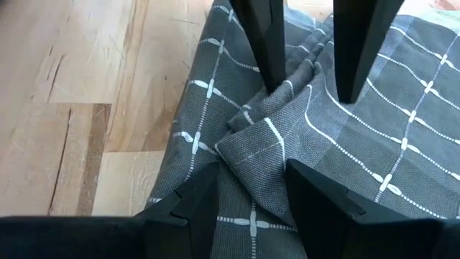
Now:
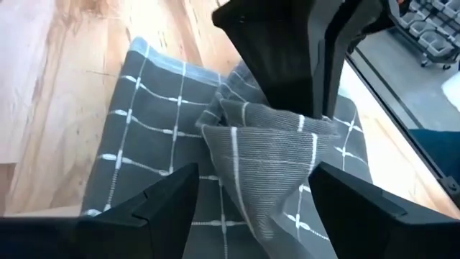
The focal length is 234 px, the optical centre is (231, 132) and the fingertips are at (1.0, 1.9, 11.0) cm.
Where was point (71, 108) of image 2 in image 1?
[159, 55]
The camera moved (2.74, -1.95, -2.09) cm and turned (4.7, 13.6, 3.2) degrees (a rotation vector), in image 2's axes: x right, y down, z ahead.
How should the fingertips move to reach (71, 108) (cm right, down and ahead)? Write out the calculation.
In image 1: (159, 55)
Lens distortion: small
Corrected for the turn = (159, 55) rotated by (-4.7, -13.6, -3.2) degrees = (91, 75)
Shift in y = 75 - 108 = -33 px
Pixels from centre = 75 - 132 = -57 px
Depth = (focal length × move down - pixels from centre × move ahead) / shift = (234 × (-1.95) - (-57) × (-2.09)) / (-33) = (-456.3 - 119.13) / (-33) = -575.43 / (-33) = 17.4 cm
Right of the camera ≈ -12.1 cm
Down from the camera ≈ -1.7 cm
Offset = (right, down, depth) - fingertips = (-12.1, -1.7, 17.4) - (1.0, 1.9, 11.0) = (-13.1, -3.6, 6.4) cm
Between the fingers? no
